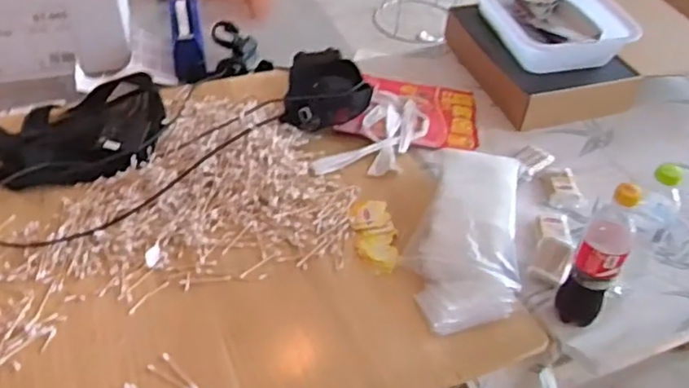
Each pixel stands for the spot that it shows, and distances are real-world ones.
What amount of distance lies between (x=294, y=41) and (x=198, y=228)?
67.5 centimetres

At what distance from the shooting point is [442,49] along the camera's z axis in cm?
133.2

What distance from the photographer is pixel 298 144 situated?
1108 mm

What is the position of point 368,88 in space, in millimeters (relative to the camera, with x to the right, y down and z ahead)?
(44, -192, 1127)

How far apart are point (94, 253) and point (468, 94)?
763mm

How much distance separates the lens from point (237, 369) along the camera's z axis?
2.674ft

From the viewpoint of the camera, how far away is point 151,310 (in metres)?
0.852

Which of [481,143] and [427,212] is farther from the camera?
[481,143]

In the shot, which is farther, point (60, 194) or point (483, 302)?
point (60, 194)

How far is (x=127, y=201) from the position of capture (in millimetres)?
962

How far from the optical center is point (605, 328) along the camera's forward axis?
88.0cm

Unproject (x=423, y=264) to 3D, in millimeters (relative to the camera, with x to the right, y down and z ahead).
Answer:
(119, 105, 928)

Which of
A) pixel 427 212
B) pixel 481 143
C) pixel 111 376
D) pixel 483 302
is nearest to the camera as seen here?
pixel 111 376

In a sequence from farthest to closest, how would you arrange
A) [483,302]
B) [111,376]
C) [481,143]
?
[481,143] → [483,302] → [111,376]

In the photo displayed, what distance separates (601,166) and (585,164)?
0.100 feet

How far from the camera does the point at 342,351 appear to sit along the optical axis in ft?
2.789

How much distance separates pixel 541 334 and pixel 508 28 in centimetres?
63.5

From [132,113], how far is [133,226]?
0.239m

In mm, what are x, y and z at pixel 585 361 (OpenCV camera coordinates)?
(350, 242, 899)

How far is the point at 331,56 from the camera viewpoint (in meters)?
1.226

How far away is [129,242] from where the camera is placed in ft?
3.021

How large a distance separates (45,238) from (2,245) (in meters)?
0.061
